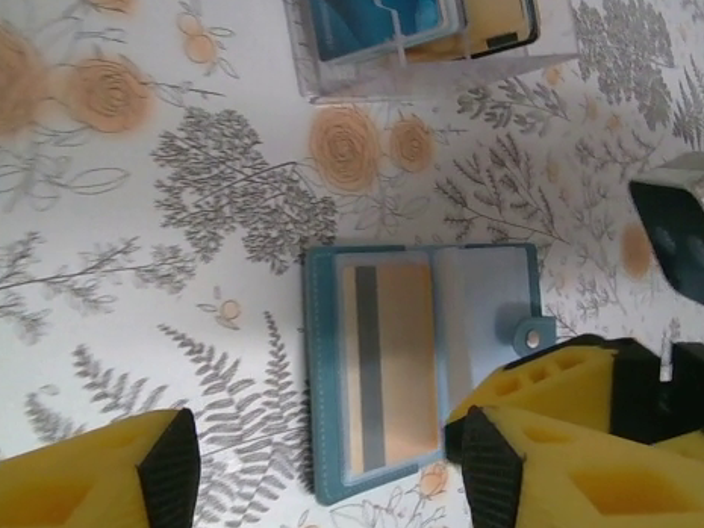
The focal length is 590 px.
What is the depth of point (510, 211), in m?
0.34
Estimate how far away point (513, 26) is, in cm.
24.4
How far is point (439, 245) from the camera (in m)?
0.29
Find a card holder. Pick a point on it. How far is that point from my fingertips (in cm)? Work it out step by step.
Where the fingertips would meet: at (333, 433), depth ≈ 9.4 cm
Card holder: at (409, 326), depth ≈ 26.7 cm
Ahead = object depth - fingertip depth = 26.7 - 9.4 = 17.3 cm
Right of the fingertips ≈ 3.8 cm
Down from the fingertips ≈ 1.5 cm
Total distance = √(ahead² + right² + down²) = √(17.3² + 3.8² + 1.5²) = 17.8 cm
